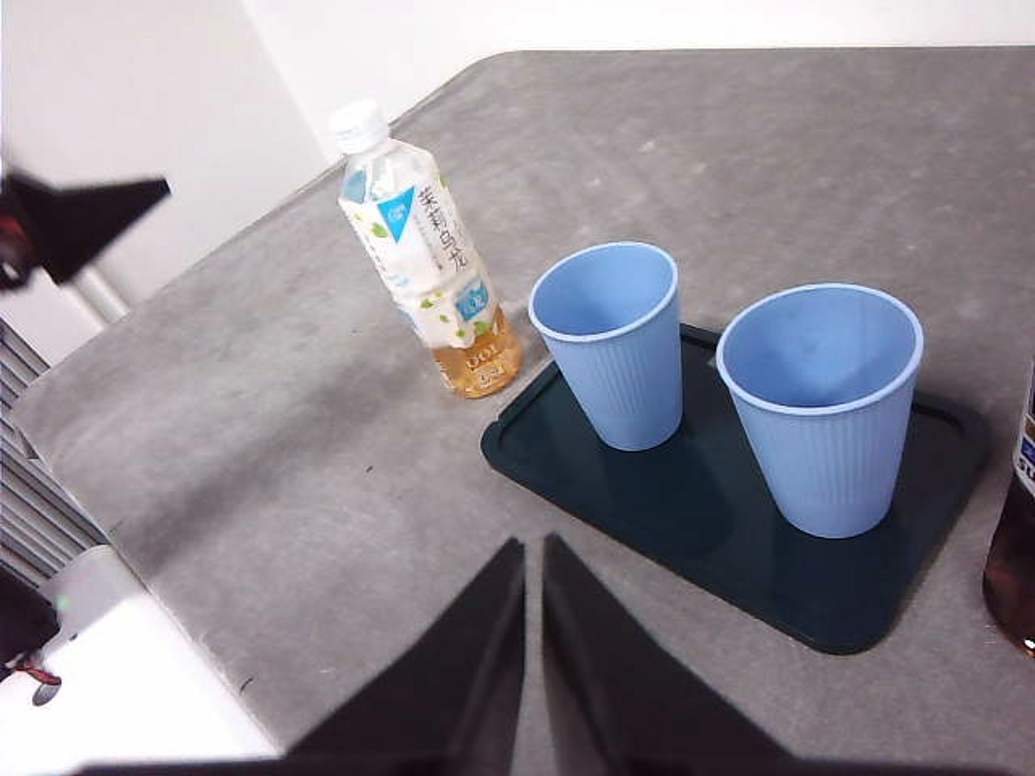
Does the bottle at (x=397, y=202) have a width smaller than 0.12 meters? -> Yes.
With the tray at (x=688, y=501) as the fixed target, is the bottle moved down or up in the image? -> Down.
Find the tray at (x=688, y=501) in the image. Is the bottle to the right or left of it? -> Left.
